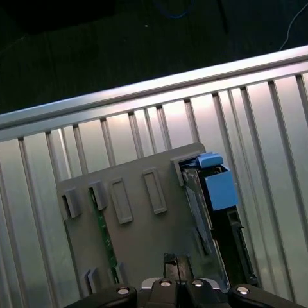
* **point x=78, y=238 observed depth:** 34 centimeters
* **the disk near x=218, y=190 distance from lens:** 19 centimeters
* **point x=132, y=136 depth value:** 35 centimeters
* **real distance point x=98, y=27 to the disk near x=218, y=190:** 121 centimeters
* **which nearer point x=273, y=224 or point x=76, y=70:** point x=273, y=224
